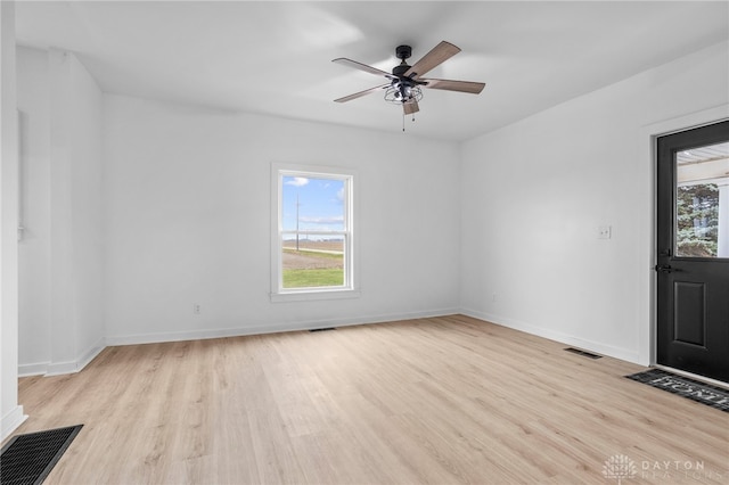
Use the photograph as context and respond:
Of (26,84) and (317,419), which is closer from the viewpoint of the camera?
(317,419)

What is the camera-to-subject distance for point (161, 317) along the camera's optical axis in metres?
4.28

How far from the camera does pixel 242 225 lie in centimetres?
465

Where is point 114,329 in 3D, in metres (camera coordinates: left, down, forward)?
(2.79, 0.97, 4.10)

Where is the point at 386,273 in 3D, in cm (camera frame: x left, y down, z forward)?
(-33, 47, 552)

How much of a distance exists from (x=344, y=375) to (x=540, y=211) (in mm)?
3207

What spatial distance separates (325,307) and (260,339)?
1.01 m

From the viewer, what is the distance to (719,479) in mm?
1806

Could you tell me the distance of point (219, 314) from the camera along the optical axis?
4.52 metres

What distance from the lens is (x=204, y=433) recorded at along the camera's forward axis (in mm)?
2229

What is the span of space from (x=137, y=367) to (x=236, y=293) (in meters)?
1.40

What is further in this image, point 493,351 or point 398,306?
point 398,306

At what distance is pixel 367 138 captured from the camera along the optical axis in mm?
5395

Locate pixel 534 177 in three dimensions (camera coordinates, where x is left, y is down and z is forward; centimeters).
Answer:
(-220, -84, 474)

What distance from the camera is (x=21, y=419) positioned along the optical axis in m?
2.34

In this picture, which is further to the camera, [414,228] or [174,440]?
[414,228]

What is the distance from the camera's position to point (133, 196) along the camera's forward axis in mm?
4180

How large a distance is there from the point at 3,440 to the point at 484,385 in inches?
126

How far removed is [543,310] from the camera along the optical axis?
181 inches

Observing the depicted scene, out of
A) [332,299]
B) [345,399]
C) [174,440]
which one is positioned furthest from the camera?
[332,299]

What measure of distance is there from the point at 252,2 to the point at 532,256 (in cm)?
414

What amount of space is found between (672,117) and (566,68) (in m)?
1.02

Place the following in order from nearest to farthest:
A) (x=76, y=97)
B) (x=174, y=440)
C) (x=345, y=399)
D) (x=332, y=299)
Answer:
(x=174, y=440)
(x=345, y=399)
(x=76, y=97)
(x=332, y=299)
